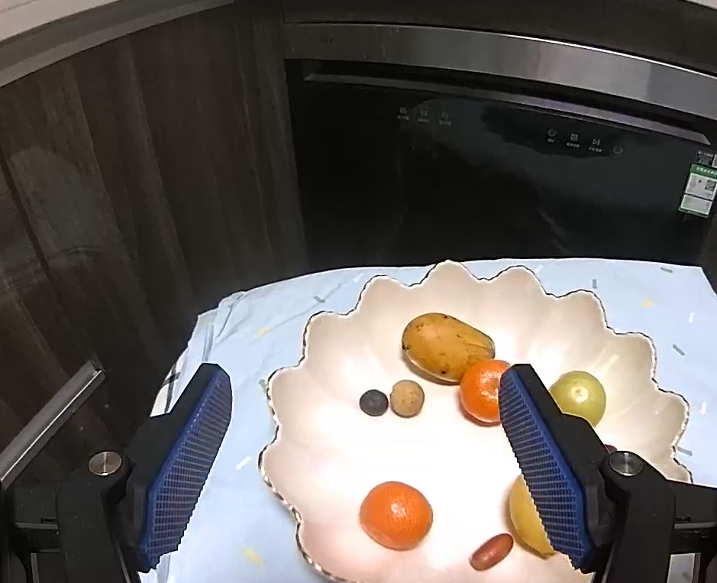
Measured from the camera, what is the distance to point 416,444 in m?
0.33

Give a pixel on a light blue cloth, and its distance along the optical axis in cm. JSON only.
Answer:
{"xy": [715, 364], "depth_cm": 34.6}

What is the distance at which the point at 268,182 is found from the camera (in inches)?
27.49

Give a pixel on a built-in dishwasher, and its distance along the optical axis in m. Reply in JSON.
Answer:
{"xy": [508, 166], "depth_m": 0.543}

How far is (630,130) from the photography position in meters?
0.44

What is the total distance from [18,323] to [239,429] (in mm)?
245

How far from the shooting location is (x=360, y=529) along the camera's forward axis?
27.0 centimetres

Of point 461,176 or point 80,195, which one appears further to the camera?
point 461,176

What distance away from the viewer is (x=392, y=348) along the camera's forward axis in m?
0.37

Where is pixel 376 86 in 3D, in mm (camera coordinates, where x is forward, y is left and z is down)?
(548, -22, -255)

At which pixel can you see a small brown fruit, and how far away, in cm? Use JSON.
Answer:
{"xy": [407, 399], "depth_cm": 33.7}

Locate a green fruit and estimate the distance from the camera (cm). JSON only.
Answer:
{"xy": [581, 396], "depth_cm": 30.0}

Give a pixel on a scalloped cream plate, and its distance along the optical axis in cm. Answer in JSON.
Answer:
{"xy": [340, 448], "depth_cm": 31.8}

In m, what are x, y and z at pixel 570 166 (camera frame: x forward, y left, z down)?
(0.507, -0.254, -0.145)

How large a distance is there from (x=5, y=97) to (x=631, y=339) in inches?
21.38

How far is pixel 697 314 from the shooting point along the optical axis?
1.289 ft

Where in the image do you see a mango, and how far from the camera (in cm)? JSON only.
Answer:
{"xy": [445, 345], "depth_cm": 34.8}

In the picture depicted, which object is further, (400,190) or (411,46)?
(400,190)

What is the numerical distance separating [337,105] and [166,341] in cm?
38.6

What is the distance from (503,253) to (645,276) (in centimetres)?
22.1

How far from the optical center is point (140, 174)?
1.530 ft

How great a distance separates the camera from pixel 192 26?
0.46 m

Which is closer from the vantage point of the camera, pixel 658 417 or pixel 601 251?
pixel 658 417
